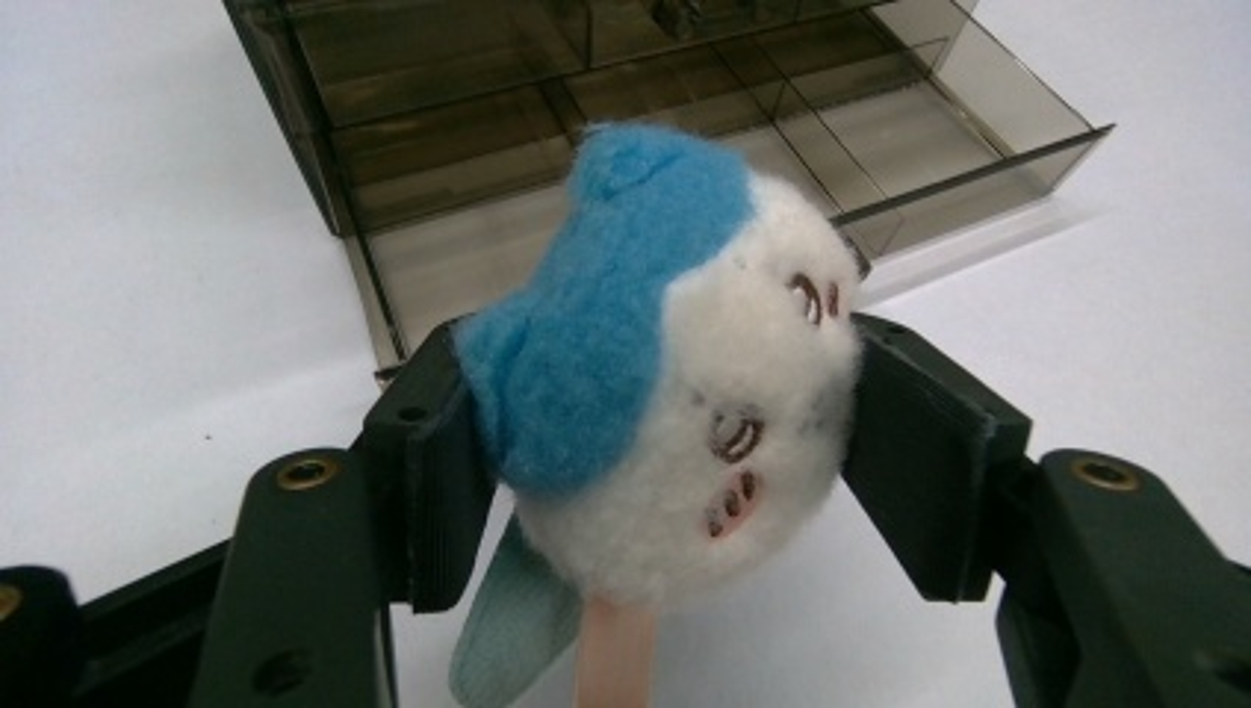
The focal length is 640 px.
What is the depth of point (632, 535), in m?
0.076
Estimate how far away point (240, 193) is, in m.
0.199
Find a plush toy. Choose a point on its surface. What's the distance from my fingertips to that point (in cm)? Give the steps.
Where the fingertips would meet: at (683, 365), depth ≈ 11.2 cm
Plush toy: at (659, 364), depth ≈ 7.0 cm
Ahead = object depth − fingertip depth = 7.0 − 11.2 = -4.2 cm
Right of the fingertips ≈ -0.6 cm
Down from the fingertips ≈ -0.1 cm
Total distance = √(ahead² + right² + down²) = √((-4.2)² + (-0.6)² + (-0.1)²) = 4.2 cm
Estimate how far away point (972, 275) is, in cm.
20.2
